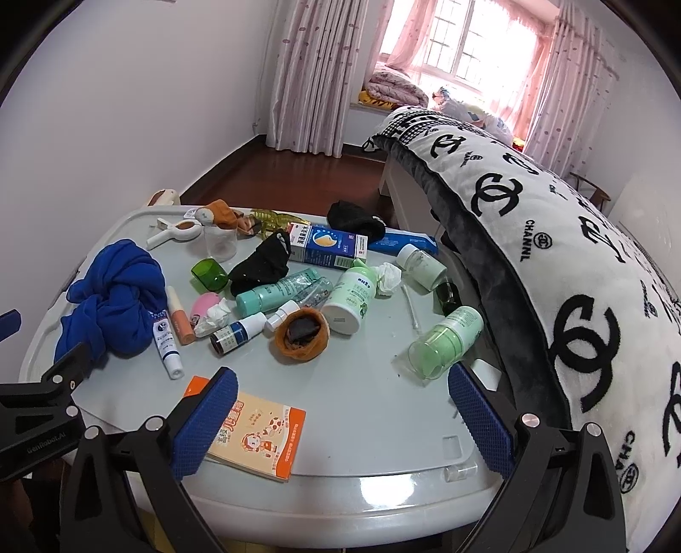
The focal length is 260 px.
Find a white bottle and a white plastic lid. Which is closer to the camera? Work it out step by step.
White bottle: pixel (417, 263), depth ≈ 35.2 cm
White plastic lid: pixel (289, 308), depth ≈ 27.5 cm
Compare the depths: 27.5 < 35.2
Closer to the camera: white plastic lid
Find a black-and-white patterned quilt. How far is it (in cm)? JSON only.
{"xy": [526, 229], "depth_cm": 26.9}
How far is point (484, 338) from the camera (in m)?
0.312
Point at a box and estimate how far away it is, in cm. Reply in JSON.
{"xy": [315, 244], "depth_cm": 34.5}
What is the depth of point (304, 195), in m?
1.310
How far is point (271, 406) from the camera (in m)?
0.204
